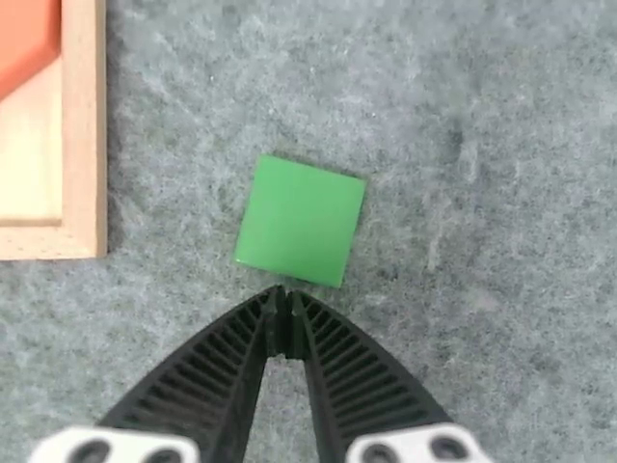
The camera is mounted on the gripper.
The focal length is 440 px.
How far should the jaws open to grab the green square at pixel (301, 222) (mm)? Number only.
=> 36
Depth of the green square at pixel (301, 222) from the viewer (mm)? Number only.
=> 141
